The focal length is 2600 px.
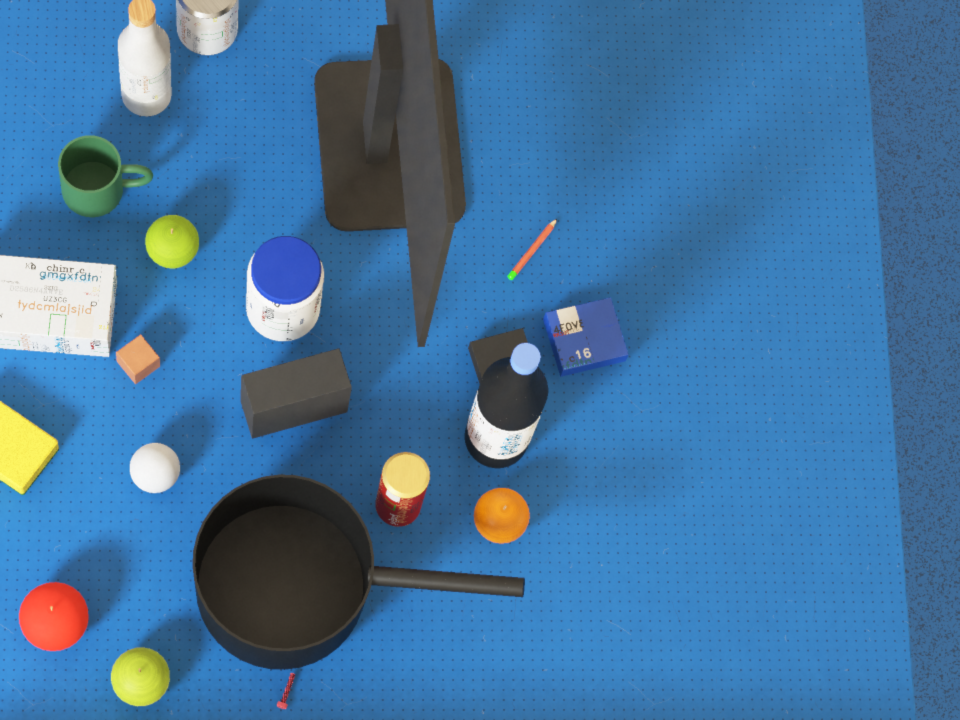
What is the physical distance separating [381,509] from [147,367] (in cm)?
31.8

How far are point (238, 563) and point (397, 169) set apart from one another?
0.52 m

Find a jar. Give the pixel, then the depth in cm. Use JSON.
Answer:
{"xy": [284, 288], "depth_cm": 294.1}

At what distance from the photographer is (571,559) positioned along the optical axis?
301.6cm

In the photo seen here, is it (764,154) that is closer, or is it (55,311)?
(55,311)

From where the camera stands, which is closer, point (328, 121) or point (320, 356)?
point (320, 356)

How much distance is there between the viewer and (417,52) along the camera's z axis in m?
2.74

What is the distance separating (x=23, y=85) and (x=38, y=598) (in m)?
0.65

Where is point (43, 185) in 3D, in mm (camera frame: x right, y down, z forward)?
(-520, -208, 3096)

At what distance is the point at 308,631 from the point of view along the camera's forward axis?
2954 mm

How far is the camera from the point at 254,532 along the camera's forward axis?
117.49 inches

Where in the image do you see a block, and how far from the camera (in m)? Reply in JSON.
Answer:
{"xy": [138, 359], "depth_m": 3.002}

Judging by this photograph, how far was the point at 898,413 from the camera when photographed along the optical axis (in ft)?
12.55

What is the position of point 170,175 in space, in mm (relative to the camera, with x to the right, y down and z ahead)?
(-371, -221, 3116)

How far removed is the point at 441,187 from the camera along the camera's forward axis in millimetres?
2595

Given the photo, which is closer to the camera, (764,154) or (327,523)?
(327,523)

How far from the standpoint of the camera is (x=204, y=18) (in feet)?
10.07

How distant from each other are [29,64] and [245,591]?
704 mm

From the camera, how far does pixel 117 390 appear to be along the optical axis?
302.5cm
